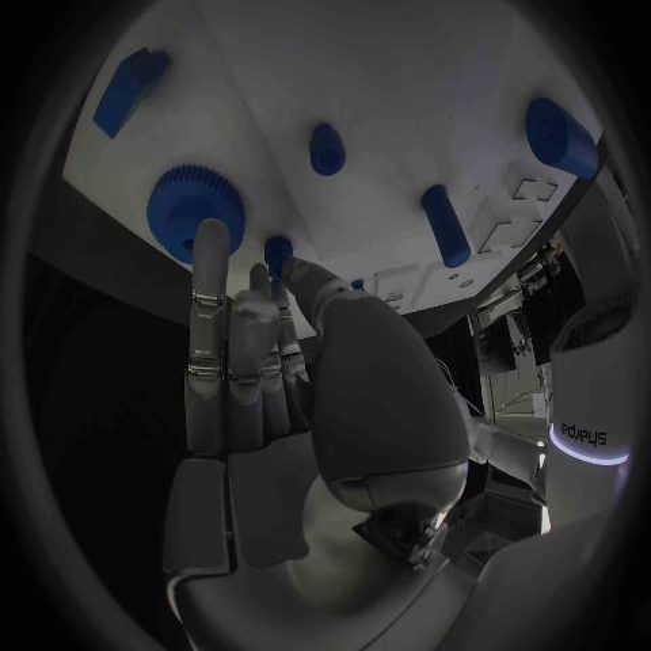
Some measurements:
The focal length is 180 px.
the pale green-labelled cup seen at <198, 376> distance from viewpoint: Pale green-labelled cup not found.
depth to the blue gear seen at <193, 210>: 74 mm.
the small blue peg seen at <278, 252> depth value: 124 mm.
